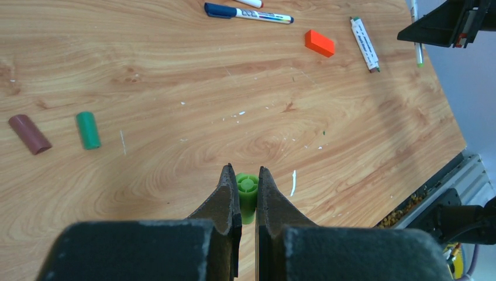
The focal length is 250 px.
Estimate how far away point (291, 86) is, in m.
0.352
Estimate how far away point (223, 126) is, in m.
0.283
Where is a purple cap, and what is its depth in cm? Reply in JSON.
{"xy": [35, 140], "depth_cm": 18.9}
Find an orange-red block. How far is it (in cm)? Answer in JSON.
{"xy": [319, 43], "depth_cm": 38.7}
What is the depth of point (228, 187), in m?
0.108
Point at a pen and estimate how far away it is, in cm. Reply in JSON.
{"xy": [217, 11], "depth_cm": 30.8}
